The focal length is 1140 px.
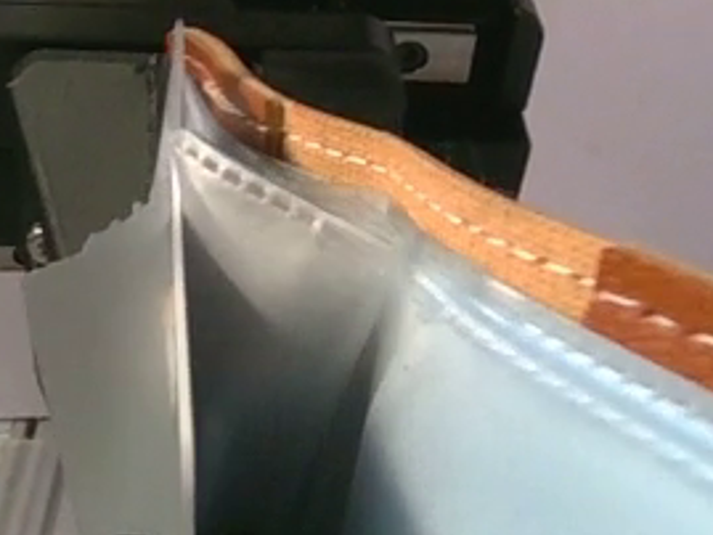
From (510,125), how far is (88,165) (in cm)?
7.4

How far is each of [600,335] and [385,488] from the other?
0.078 ft

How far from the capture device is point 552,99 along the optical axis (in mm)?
698

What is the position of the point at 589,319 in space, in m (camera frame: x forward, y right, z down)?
(0.072, 0.014, 0.003)

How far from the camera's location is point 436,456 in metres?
0.082

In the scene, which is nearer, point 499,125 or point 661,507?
point 661,507

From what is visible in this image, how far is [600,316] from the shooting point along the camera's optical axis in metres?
0.071

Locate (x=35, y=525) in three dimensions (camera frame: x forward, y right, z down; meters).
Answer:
(0.721, -0.207, 0.166)

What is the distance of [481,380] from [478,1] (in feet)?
0.360

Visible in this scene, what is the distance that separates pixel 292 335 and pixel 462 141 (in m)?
0.102

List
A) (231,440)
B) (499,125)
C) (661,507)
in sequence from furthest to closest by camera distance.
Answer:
(499,125), (231,440), (661,507)

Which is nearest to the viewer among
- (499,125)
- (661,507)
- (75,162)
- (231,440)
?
(661,507)

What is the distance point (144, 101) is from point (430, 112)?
0.057 metres

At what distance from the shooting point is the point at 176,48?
148mm

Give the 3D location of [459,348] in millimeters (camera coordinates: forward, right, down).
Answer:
(80, 7, 5)

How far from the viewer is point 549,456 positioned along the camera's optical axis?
0.073m

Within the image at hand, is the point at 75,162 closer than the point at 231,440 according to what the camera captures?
No

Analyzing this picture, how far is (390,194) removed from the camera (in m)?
0.089

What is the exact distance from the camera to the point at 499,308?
0.255ft

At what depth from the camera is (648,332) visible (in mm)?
68

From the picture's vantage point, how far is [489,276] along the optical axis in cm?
7.9
